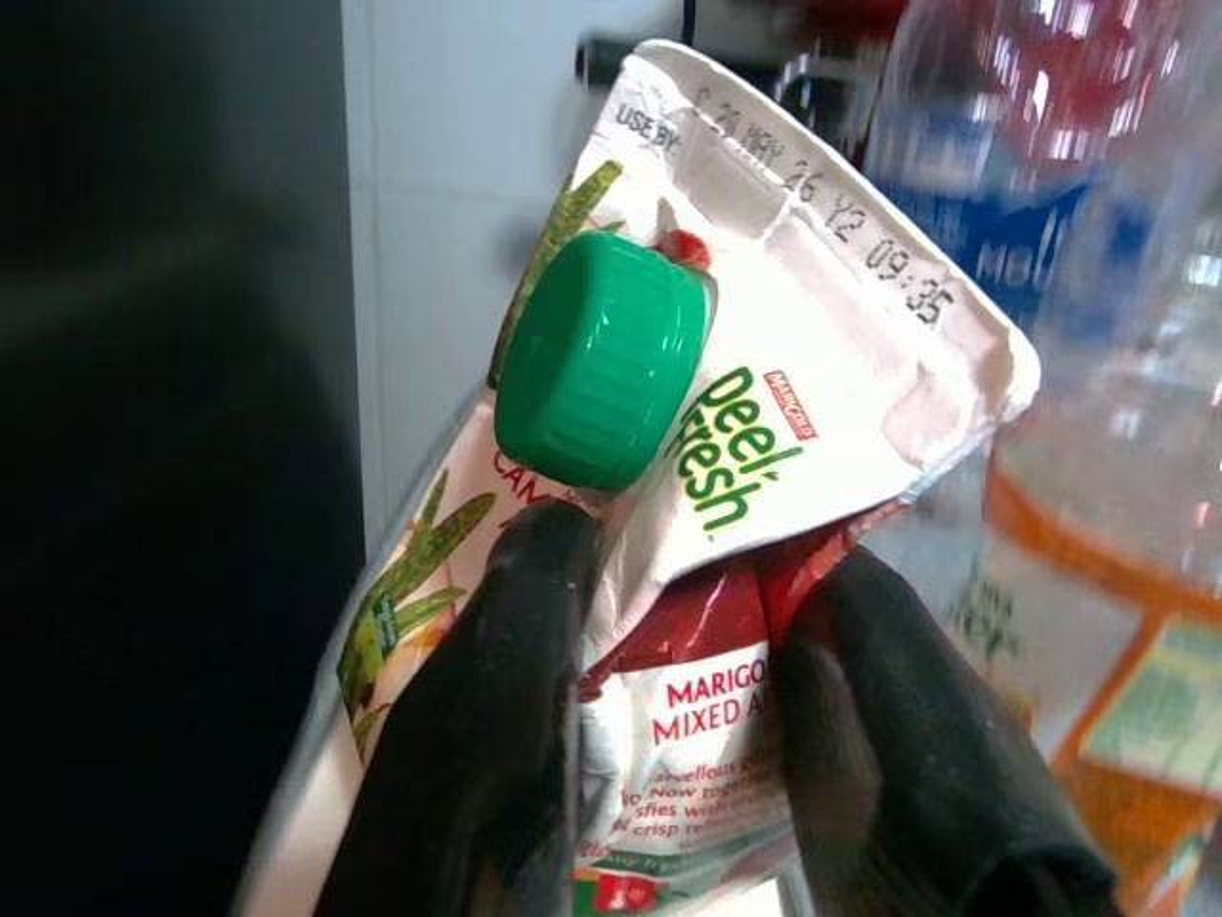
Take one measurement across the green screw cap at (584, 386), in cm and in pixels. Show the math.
True size ≈ 3.0 cm
Edge pixels: (545, 474), (648, 248)
Apparent size = √((648 - 545)² + (474 - 248)²) = 248 px
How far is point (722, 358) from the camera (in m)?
0.09
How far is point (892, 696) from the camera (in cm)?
6.2
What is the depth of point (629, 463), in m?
0.09
